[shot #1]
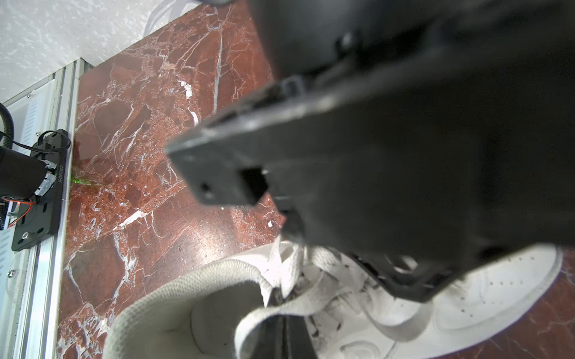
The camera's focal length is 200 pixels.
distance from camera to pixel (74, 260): 10.9 inches
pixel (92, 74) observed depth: 17.6 inches
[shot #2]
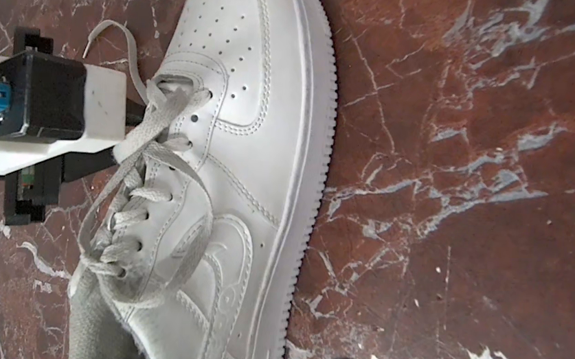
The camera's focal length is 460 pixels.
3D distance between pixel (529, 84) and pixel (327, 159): 4.0 inches
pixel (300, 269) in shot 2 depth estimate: 10.9 inches
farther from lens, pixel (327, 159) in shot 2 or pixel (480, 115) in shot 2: pixel (327, 159) in shot 2
